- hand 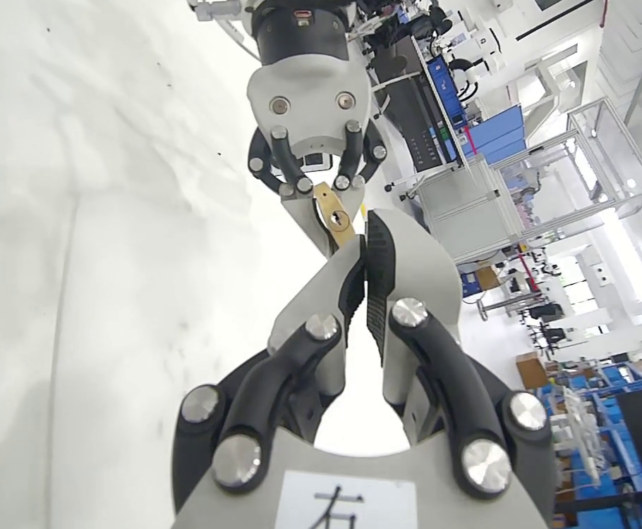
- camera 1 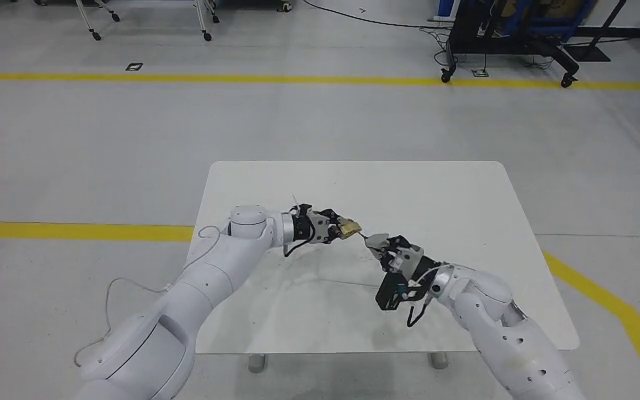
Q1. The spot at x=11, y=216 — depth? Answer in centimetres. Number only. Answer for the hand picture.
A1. 19.3

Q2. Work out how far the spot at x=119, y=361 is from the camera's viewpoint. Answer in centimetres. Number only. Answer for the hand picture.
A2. 21.5

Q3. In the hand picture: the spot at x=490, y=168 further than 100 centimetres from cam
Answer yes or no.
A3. yes

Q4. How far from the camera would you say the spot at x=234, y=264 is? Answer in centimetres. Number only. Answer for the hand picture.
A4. 31.2

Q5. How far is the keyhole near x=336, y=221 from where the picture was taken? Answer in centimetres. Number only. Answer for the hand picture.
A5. 17.9

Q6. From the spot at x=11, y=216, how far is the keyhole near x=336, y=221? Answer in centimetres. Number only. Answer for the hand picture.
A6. 18.8

